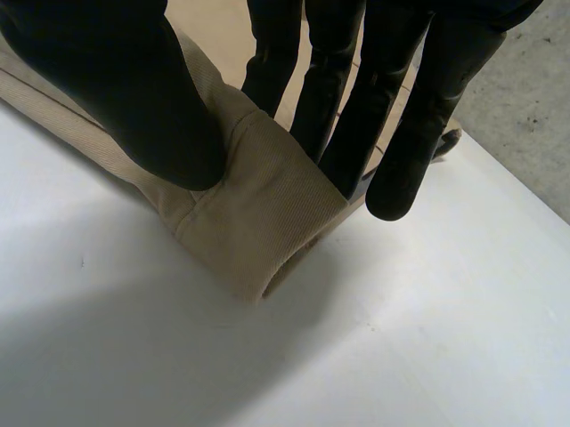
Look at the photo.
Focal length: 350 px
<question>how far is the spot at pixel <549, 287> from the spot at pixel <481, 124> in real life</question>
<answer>About 0.31m.</answer>
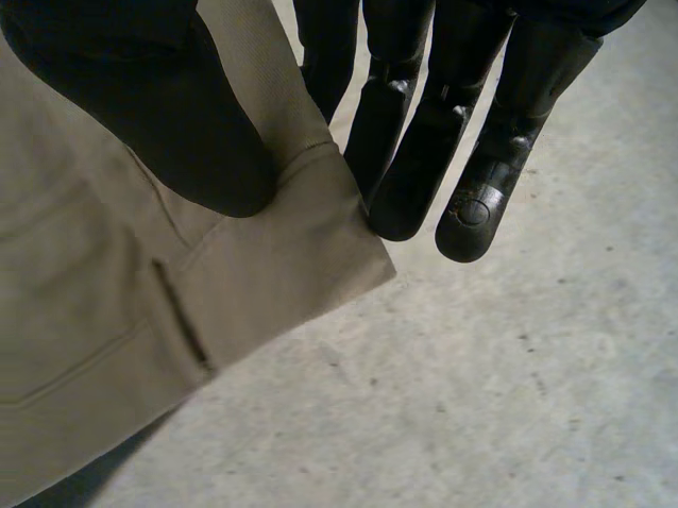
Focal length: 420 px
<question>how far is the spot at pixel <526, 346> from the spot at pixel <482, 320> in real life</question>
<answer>About 0.08m.</answer>
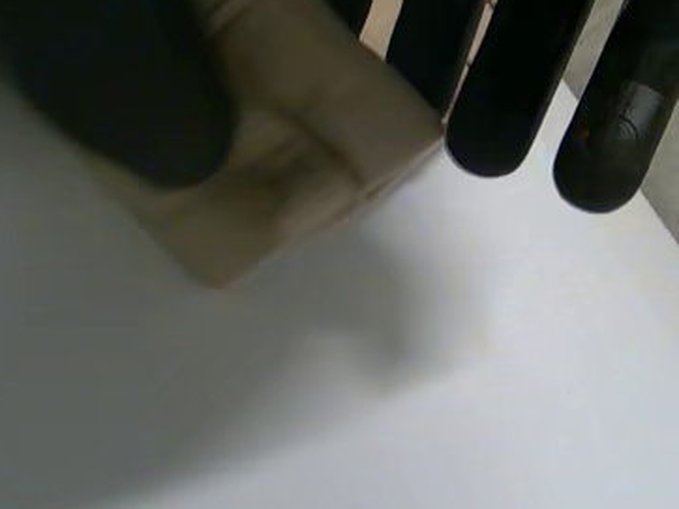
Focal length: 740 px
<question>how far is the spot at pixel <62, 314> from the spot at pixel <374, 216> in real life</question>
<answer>About 0.13m.</answer>
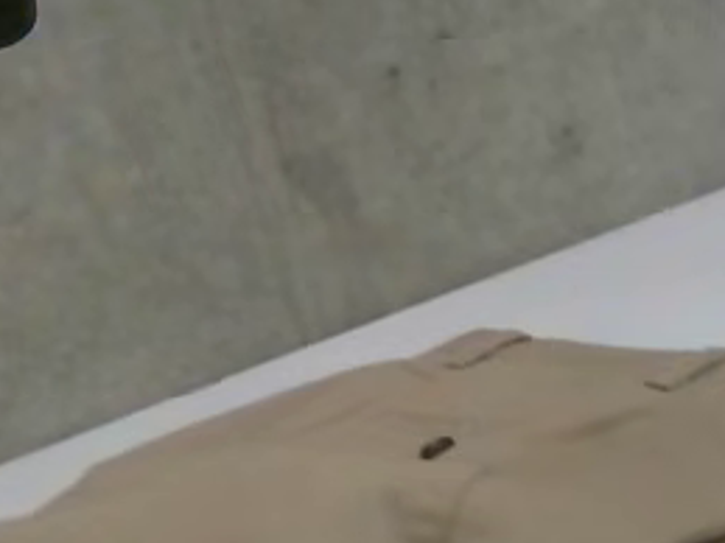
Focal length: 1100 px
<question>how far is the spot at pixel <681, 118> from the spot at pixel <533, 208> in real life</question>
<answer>About 0.13m.</answer>
